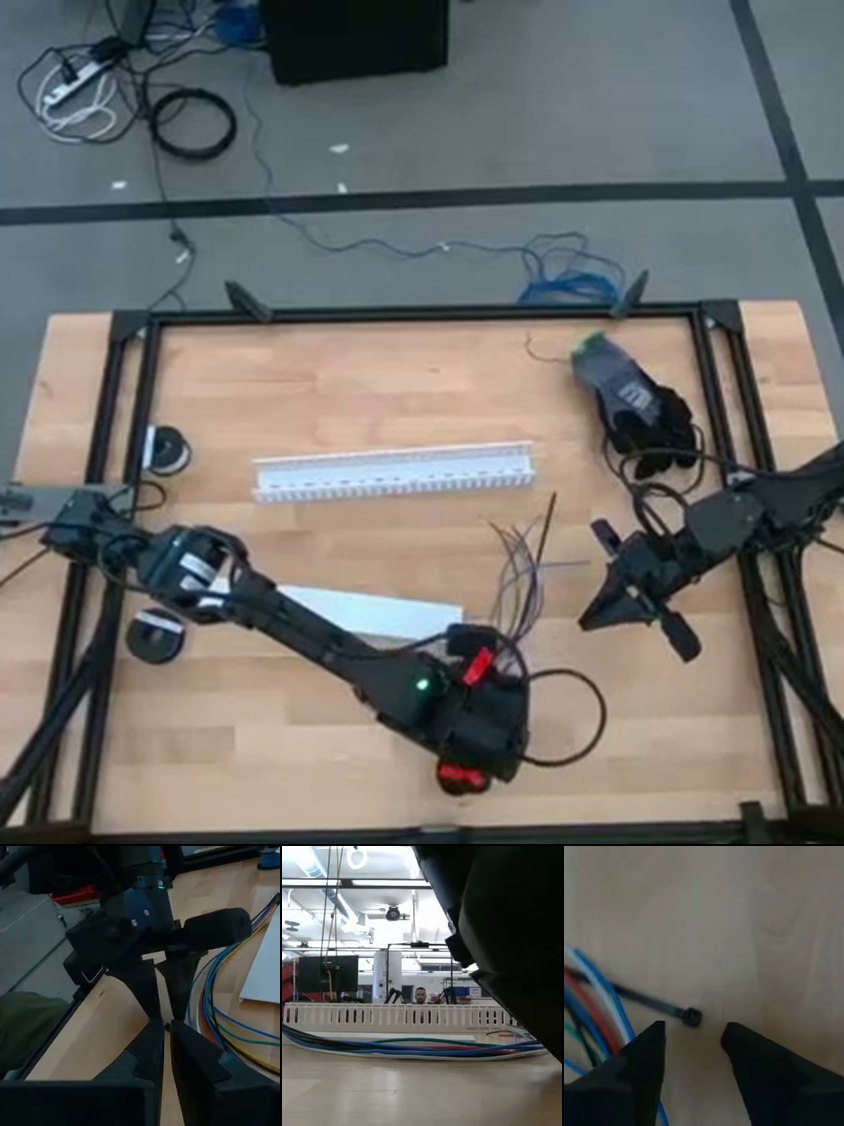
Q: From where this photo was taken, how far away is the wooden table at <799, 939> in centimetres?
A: 11.0 cm
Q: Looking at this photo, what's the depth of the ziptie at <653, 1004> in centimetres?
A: 11.1 cm
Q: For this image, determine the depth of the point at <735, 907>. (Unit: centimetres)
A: 11.3 cm
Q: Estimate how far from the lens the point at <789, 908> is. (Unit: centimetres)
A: 11.1 cm
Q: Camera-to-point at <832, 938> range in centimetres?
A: 10.8 cm
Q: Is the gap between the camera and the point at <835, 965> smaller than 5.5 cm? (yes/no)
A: no
